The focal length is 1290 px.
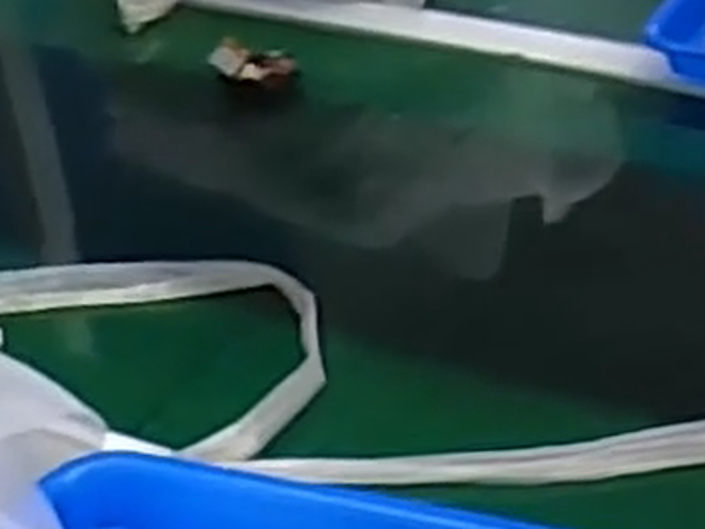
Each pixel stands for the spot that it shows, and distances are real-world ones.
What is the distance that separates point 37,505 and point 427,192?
0.565m

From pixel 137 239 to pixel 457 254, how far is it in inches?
11.87

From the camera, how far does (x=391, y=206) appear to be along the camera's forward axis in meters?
0.985

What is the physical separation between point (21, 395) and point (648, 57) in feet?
1.436

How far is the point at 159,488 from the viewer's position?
0.495m

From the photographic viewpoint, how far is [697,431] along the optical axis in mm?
517

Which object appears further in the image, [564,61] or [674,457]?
[564,61]

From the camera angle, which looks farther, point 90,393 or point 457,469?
point 90,393

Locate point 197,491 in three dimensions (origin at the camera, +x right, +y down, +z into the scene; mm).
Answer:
(-57, 85, 495)

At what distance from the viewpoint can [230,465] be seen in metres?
0.506

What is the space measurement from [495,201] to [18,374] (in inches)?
23.33

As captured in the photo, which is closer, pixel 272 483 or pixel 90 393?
pixel 272 483

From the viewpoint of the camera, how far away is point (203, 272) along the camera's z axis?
2.077ft

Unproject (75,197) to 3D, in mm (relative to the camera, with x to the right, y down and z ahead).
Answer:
(-228, -55, 1121)

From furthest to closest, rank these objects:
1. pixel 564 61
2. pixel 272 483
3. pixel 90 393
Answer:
1. pixel 90 393
2. pixel 564 61
3. pixel 272 483

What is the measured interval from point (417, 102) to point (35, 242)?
0.339 m

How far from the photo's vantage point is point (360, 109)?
92.2 centimetres

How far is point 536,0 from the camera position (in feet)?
3.012

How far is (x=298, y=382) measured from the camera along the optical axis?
546 mm

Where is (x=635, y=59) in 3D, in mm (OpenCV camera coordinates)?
(171, -125, 770)

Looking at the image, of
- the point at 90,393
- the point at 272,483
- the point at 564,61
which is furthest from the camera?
the point at 90,393

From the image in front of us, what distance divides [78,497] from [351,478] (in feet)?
0.335

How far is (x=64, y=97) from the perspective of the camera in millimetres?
1097
